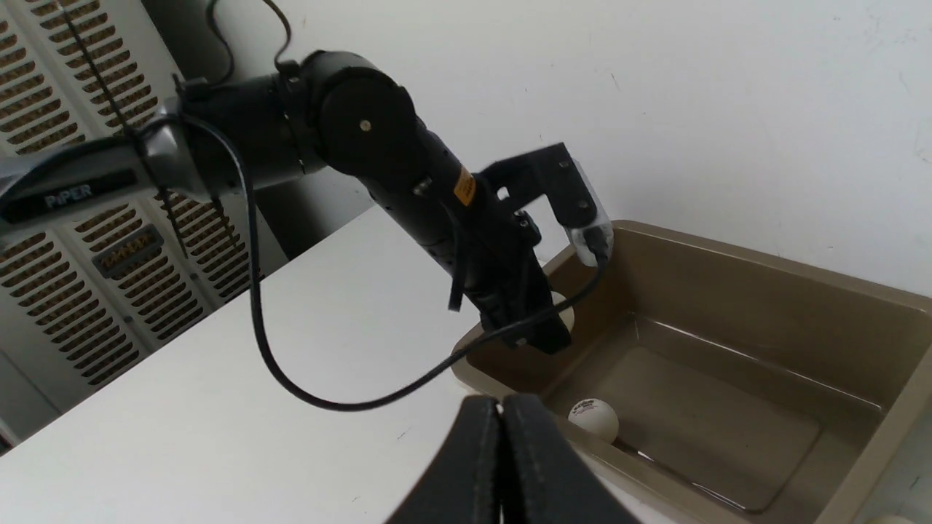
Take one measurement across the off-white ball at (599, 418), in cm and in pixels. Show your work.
Real size ≈ 3.8 cm
Edges: (575, 404), (618, 430)
Size in pixels = √((618 - 575)² + (430 - 404)²) = 50 px
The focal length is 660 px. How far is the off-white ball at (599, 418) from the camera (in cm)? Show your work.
Distance from the camera = focal length × real size / size in pixels = 660 × 3.8 / 50 = 50.2 cm
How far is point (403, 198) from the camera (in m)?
0.38
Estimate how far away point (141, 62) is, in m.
1.08
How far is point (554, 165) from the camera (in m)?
0.44
